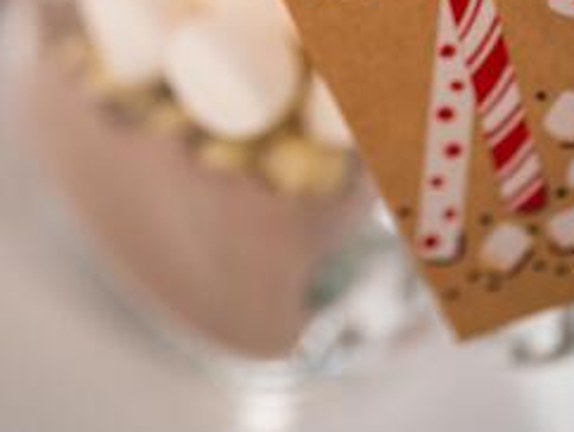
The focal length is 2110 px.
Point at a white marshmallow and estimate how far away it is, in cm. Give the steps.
Position in the image: (233, 74)
Edge pixels: (169, 43), (290, 105)
Size in pixels = √((290 − 169)² + (105 − 43)²) = 136 px
Real size ≈ 2.0 cm
Depth = focal length × real size / size in pixels = 2110 × 2.0 / 136 = 31.0 cm
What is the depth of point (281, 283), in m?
0.333
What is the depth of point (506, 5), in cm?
27.4
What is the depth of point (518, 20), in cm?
27.5
